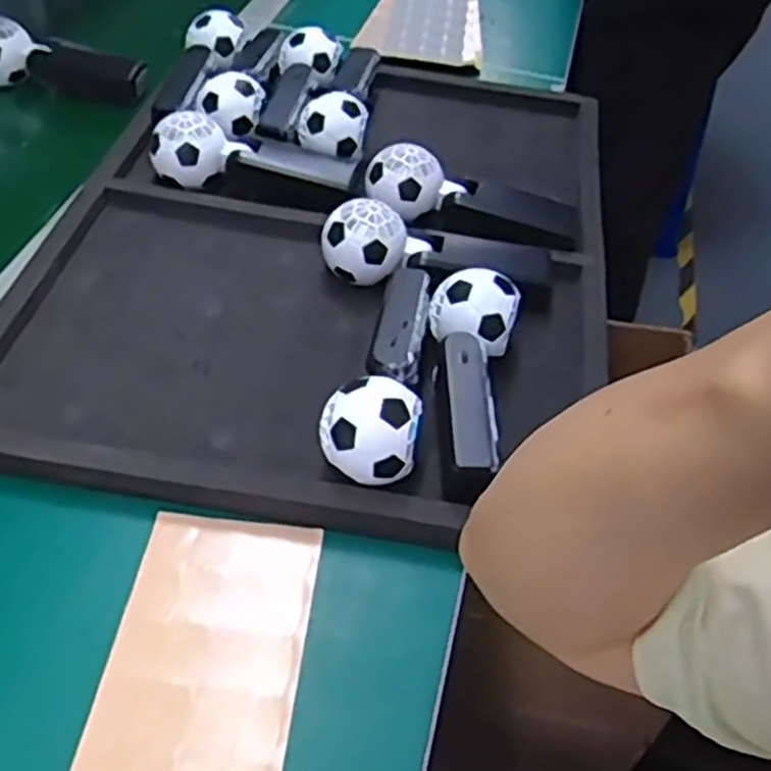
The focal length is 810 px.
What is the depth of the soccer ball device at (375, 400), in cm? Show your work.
Endpoints: (404, 266), (370, 486)
Actual size ≈ 14.4 cm
Size in pixels = sqrt((404 - 370)^2 + (486 - 266)^2) = 223 px
Depth = focal length * actual size / size in pixels = 810 * 14.4 / 223 = 52.3 cm
